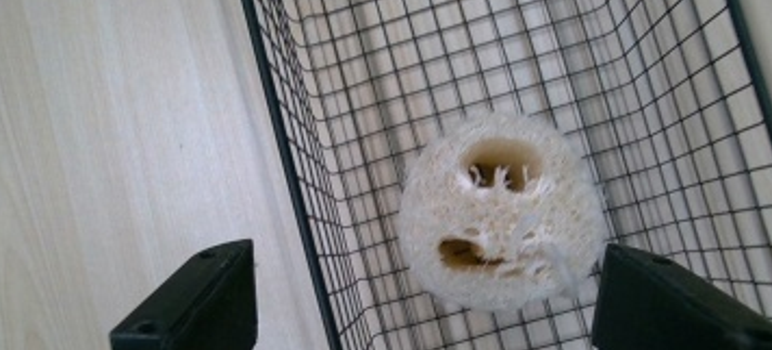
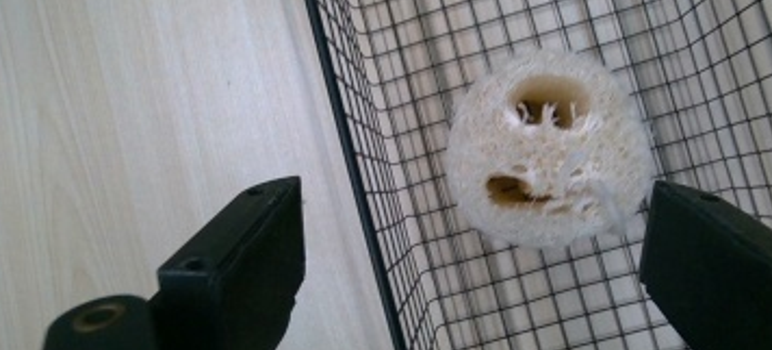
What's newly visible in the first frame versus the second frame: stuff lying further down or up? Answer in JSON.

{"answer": "up"}

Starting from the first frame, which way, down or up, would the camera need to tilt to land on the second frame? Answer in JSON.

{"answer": "down"}

